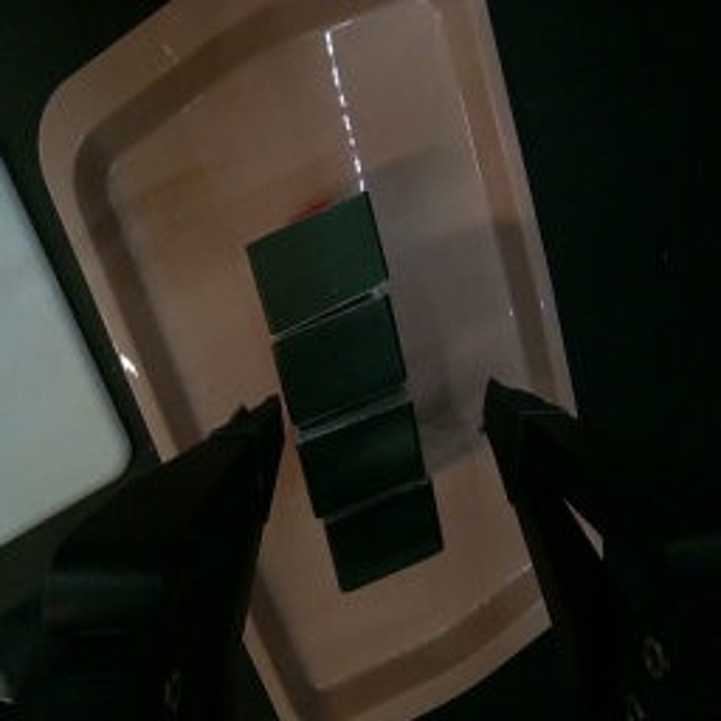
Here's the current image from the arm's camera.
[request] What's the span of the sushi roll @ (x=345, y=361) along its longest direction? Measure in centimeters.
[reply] Roughly 3.5 centimeters.
